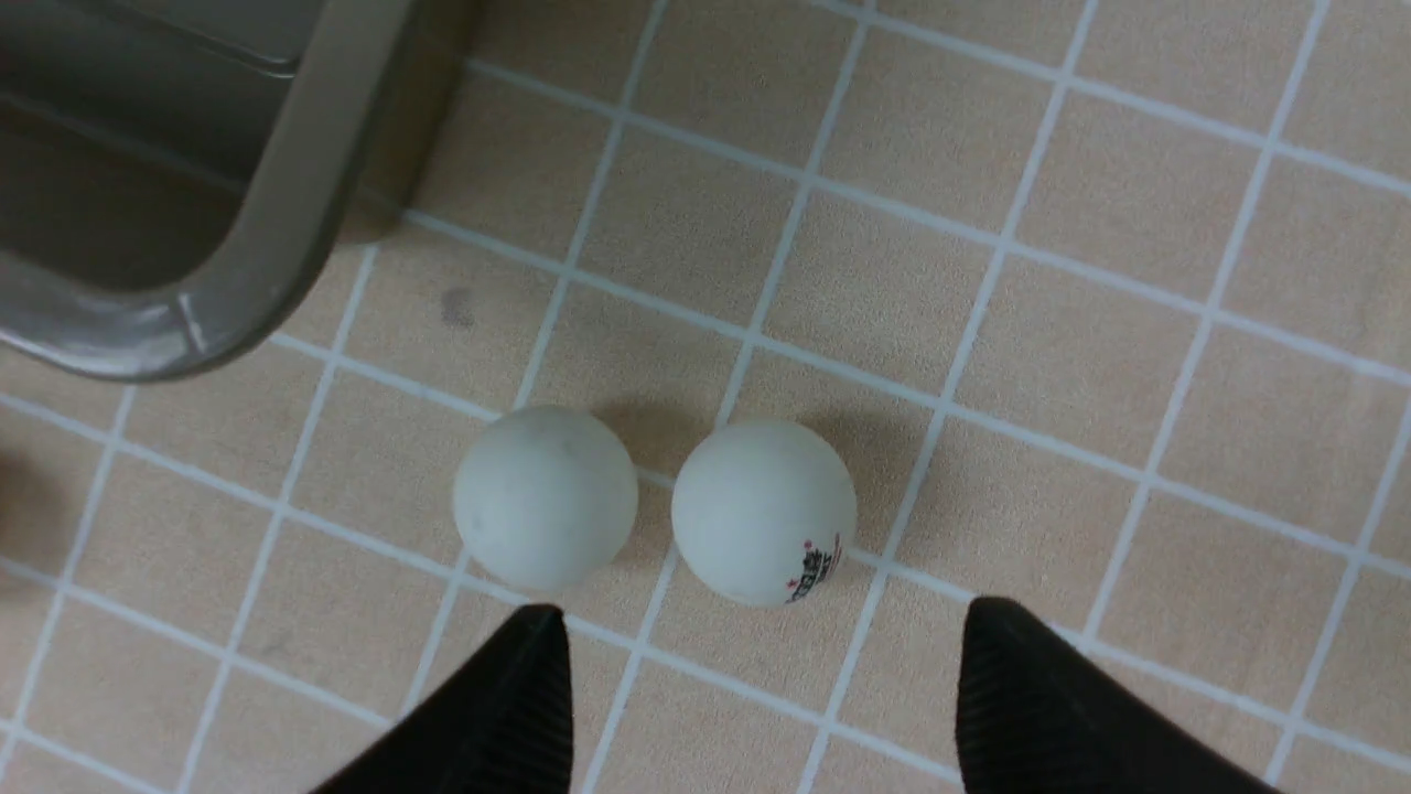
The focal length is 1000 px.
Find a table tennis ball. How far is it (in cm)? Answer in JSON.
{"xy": [762, 500], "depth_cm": 19.8}
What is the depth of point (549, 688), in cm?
10.6
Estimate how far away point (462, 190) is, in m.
0.244
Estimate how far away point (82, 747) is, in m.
0.252
